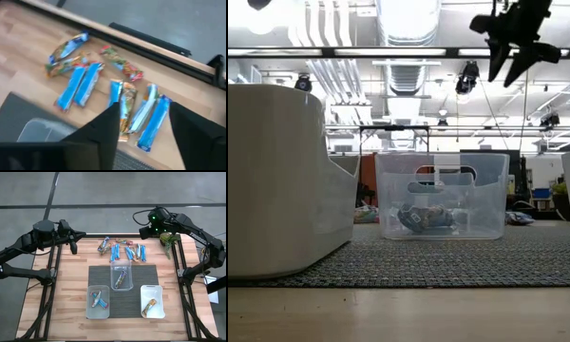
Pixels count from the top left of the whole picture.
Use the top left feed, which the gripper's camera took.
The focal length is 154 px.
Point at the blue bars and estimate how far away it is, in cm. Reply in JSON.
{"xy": [151, 120], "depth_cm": 35.0}
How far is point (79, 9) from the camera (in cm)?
149.0
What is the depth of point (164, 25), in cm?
133.8
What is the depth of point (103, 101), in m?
0.39
